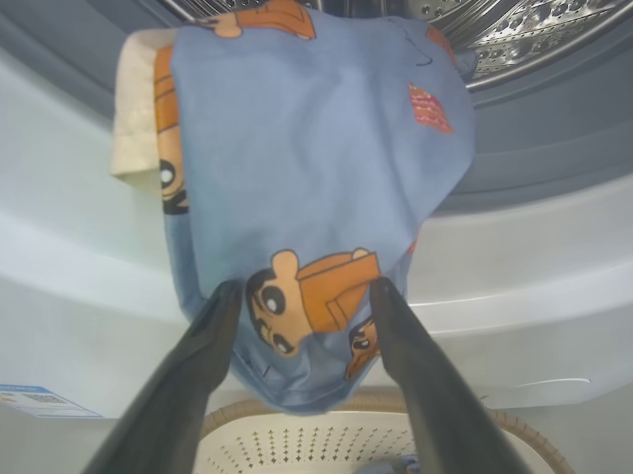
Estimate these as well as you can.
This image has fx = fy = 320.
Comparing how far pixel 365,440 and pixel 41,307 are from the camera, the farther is pixel 365,440.
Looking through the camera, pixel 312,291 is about 9.2 cm away.
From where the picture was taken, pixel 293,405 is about 12.3 cm away.
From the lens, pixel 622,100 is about 12.0 cm away.
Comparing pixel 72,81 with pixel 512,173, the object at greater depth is pixel 512,173.
